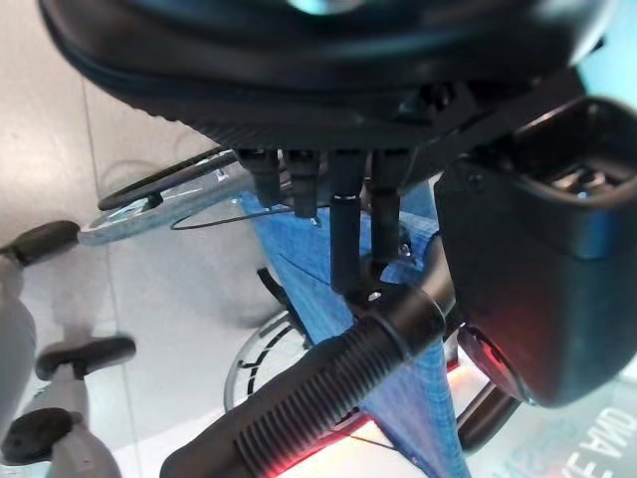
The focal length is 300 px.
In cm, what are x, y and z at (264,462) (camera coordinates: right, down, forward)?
(-1.9, 6.2, 8.5)

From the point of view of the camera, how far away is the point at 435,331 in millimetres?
114

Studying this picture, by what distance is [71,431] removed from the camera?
1.277ft

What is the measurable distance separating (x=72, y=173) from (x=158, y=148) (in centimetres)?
16.9

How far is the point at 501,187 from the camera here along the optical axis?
0.200 ft

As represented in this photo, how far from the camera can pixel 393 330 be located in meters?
0.109

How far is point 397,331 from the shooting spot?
0.356 feet

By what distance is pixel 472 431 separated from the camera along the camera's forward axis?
43.0 cm

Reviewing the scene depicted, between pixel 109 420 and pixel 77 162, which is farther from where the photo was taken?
pixel 109 420

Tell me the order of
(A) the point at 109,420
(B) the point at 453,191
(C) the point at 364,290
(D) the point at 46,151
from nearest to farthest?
(B) the point at 453,191
(C) the point at 364,290
(D) the point at 46,151
(A) the point at 109,420

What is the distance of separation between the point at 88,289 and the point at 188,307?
213 mm

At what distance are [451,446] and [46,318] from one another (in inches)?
30.60

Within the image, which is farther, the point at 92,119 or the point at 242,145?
the point at 92,119

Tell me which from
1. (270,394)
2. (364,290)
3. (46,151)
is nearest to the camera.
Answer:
(270,394)

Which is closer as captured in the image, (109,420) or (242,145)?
(242,145)

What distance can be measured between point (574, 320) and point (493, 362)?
0.118ft

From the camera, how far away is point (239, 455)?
84 millimetres

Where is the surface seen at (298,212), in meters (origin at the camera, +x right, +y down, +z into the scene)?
(-0.015, -0.015, 0.136)

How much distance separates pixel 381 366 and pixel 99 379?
0.844 metres

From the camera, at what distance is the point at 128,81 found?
49 mm

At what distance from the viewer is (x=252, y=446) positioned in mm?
86

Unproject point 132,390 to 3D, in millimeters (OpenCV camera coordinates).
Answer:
(-485, 357, 729)

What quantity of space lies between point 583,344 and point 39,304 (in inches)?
33.45
